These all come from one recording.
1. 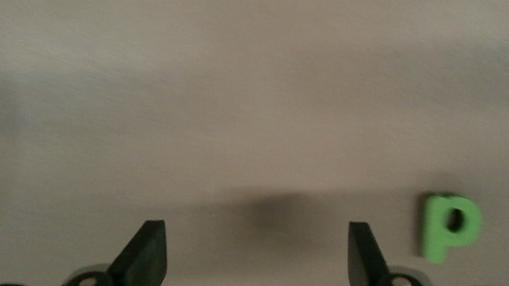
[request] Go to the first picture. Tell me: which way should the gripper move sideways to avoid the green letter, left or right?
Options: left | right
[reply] left
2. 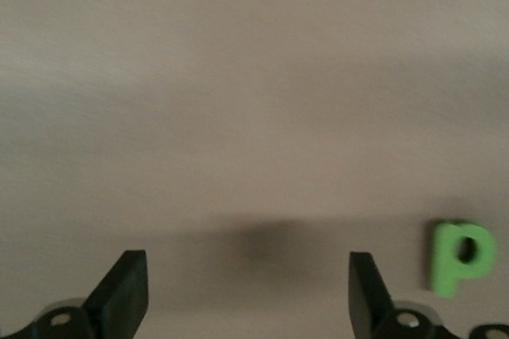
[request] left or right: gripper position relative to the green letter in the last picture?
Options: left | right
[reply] left
